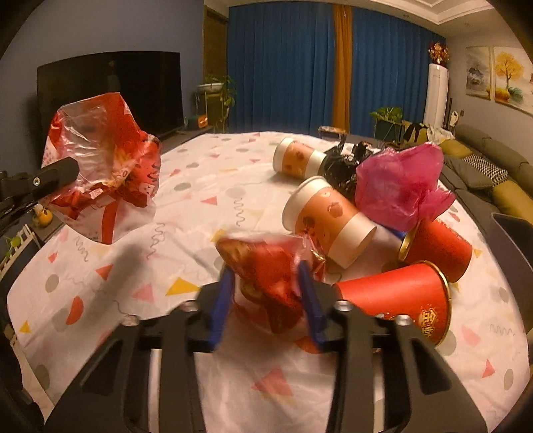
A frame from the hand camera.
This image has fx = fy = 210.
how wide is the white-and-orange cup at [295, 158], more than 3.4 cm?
yes
